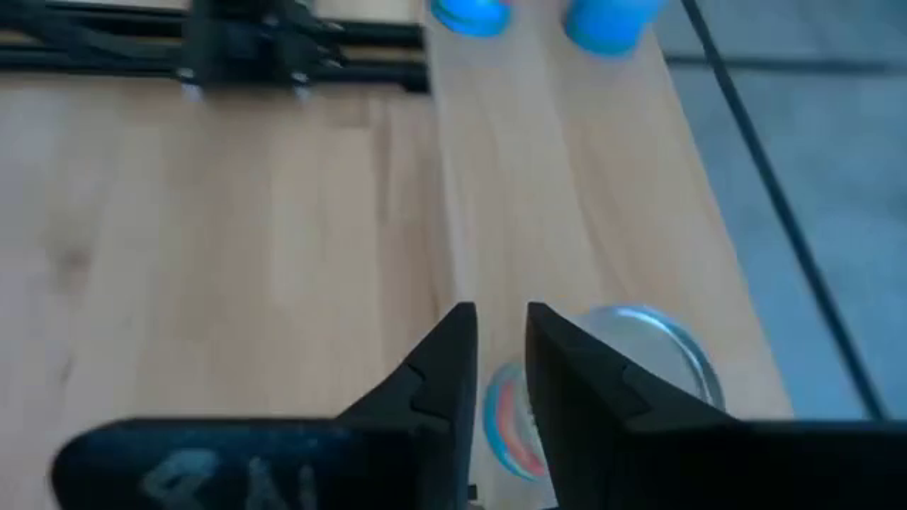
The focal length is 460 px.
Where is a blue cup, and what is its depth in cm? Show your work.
Location: (605, 23)
Endpoints: (564, 27), (644, 27)
Apparent span = 644 - 564 = 80 px
Physical span: about 6.0 cm
Distance from the camera = focal length * physical span / apparent span = 460 * 6.0 / 80 = 34.5 cm
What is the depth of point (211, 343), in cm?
37.2
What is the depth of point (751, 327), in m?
0.290
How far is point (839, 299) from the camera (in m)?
1.511
